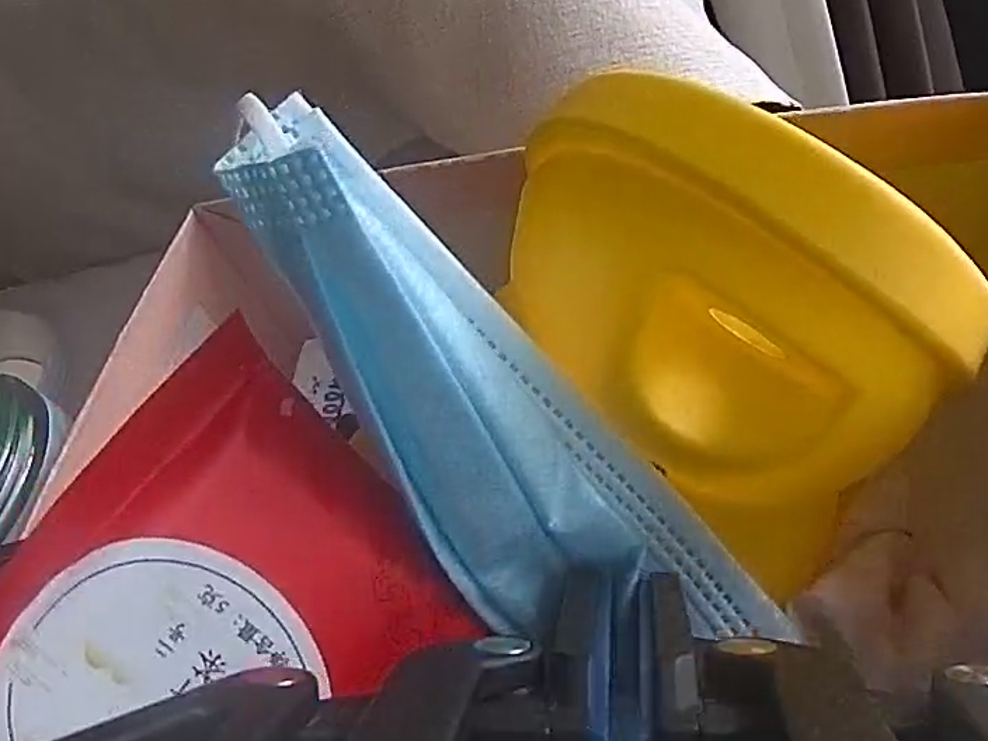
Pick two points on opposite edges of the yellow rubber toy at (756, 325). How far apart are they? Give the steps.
Real span: about 7.0 cm
Edge pixels: (533, 134), (900, 448)
Span in pixels = sqrt((900 - 533)^2 + (448 - 134)^2) = 483 px
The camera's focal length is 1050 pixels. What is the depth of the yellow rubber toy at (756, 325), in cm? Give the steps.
Distance = focal length * real span / span in pixels = 1050 * 7.0 / 483 = 15.2 cm
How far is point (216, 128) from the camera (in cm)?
31.1
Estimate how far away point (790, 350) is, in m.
0.144
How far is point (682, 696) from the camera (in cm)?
9.6
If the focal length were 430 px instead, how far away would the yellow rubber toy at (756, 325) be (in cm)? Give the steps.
Distance = focal length * real span / span in pixels = 430 * 7.0 / 483 = 6.2 cm
